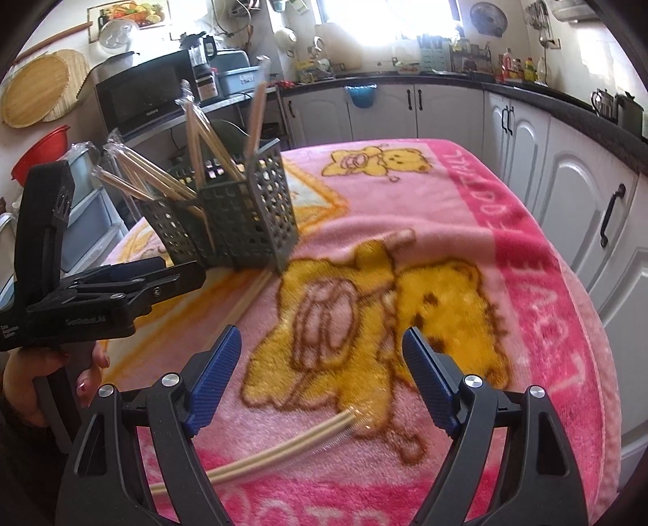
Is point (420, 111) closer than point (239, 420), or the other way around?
point (239, 420)

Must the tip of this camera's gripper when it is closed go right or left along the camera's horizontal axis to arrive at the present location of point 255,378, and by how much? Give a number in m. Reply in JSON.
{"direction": "left", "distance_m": 0.052}

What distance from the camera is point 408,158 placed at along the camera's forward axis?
438 mm

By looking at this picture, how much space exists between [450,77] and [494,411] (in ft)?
5.059

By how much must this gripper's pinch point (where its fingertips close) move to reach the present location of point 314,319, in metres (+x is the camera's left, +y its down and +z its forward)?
(0.008, 0.009, 0.079)

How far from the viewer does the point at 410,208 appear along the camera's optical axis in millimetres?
304

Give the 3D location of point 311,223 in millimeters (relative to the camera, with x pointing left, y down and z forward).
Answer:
(13, -54, 316)

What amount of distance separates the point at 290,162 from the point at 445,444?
0.557 m

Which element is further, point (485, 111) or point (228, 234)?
point (485, 111)

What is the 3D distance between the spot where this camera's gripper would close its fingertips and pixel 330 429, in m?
0.068

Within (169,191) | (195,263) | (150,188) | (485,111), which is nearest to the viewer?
(195,263)

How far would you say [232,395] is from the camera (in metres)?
0.164

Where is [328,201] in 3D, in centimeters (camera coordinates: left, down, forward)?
(-1.0, -9.3, 35.2)

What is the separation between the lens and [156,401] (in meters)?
0.059

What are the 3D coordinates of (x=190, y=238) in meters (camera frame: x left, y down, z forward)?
(0.152, -0.032, 0.258)

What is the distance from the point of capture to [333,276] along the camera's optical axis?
9.43 inches

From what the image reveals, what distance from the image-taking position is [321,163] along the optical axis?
0.480 metres

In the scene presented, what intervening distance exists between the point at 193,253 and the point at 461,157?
51.0 cm

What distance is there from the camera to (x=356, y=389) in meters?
0.156

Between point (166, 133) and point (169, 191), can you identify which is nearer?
point (169, 191)

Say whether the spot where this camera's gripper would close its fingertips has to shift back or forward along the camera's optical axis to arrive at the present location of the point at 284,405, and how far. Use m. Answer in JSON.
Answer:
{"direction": "forward", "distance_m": 0.025}

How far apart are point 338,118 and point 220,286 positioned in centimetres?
144.8

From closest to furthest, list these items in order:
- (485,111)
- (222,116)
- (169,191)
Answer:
(169,191)
(485,111)
(222,116)

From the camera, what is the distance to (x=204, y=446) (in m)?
0.132

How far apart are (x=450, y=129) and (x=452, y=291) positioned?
4.509 ft

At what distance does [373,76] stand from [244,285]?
1420 millimetres

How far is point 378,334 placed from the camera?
18.6 centimetres
